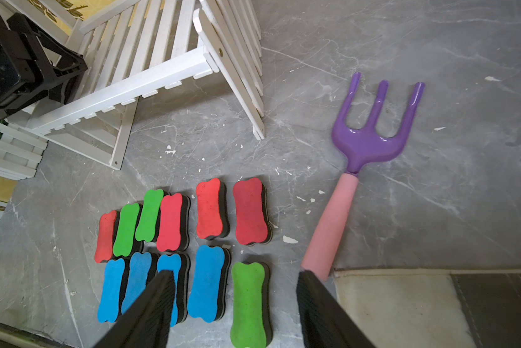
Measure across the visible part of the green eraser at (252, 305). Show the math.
Real size ~ 3.4 cm
Endpoints: (233, 305), (267, 305)
Size in pixels = 267 - 233 = 34 px
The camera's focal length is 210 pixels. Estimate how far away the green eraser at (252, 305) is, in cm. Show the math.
Distance = focal length * real size / size in pixels = 210 * 3.4 / 34 = 21.0 cm
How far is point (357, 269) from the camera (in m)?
0.20
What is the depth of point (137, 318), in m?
0.07
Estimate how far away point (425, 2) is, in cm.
27.6
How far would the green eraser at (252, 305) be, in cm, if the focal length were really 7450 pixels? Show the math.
Distance = focal length * real size / size in pixels = 7450 * 3.4 / 34 = 745.0 cm
